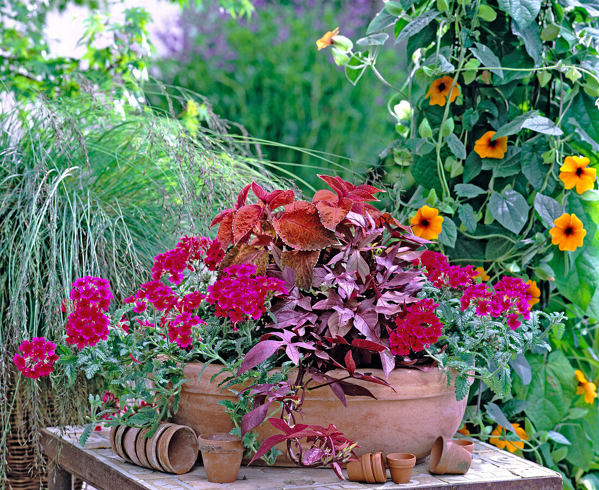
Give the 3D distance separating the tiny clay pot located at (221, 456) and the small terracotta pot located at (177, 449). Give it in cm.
Just about 9.7 cm.
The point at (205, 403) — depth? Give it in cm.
That's 114.9 cm.
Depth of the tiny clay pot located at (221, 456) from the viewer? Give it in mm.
It's 1067 mm away.
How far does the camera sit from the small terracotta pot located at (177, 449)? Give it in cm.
I'd estimate 113.8 cm.
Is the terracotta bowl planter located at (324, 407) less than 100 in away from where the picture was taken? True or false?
True
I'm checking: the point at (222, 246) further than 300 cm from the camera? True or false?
False
